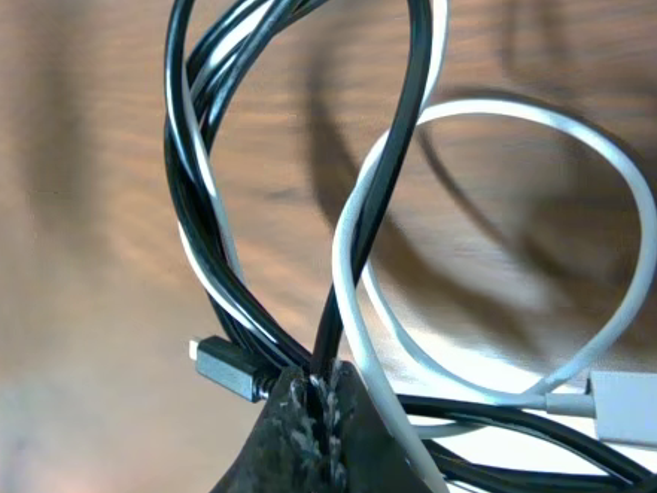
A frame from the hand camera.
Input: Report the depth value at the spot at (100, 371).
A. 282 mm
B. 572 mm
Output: A
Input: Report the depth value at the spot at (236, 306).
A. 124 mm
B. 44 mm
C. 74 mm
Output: A
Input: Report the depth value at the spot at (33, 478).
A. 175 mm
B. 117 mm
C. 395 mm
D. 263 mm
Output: C
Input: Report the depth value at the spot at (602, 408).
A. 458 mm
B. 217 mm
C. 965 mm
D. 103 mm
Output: D
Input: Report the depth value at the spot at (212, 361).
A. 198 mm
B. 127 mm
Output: B
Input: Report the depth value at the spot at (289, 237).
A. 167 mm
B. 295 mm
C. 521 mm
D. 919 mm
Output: A
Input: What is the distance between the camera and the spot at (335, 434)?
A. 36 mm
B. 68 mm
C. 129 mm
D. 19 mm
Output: B
